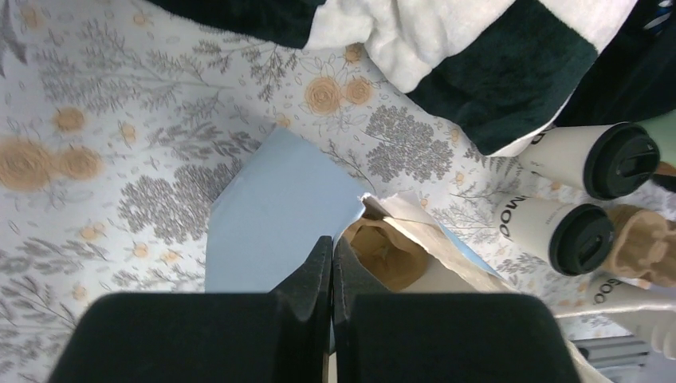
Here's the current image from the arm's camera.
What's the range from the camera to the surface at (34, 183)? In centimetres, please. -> 30.2 centimetres
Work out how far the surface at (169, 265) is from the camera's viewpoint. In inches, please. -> 14.1 inches
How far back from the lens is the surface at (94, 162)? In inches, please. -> 12.3 inches
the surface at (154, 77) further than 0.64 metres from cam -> no
